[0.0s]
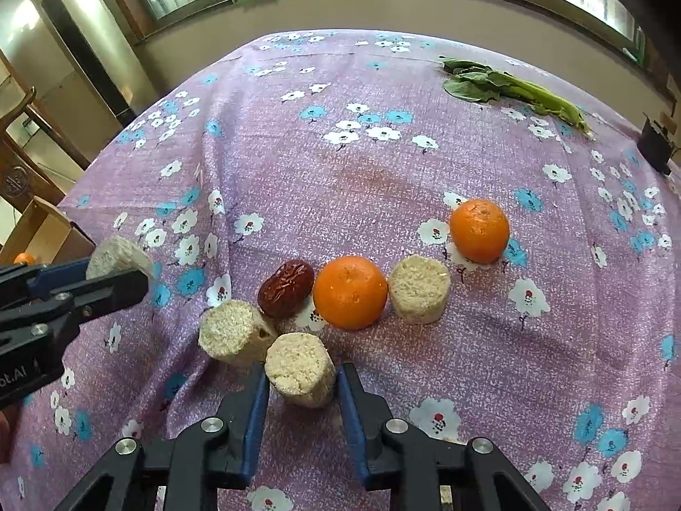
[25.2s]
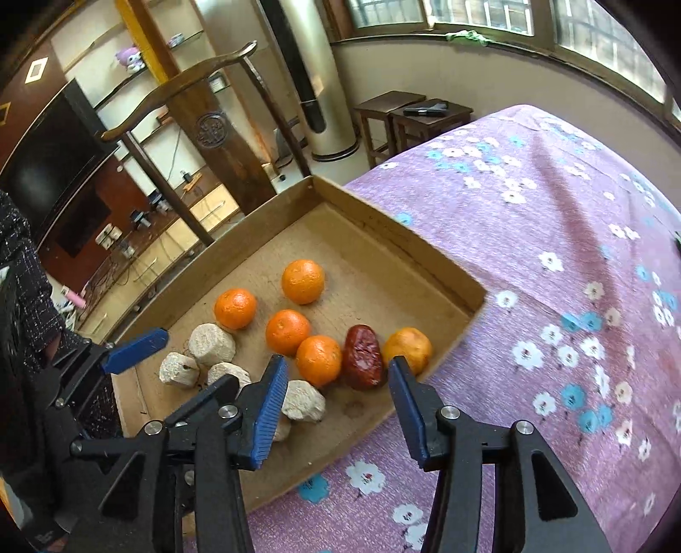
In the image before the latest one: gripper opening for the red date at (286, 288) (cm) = 2.1
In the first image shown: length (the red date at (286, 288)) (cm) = 3.3
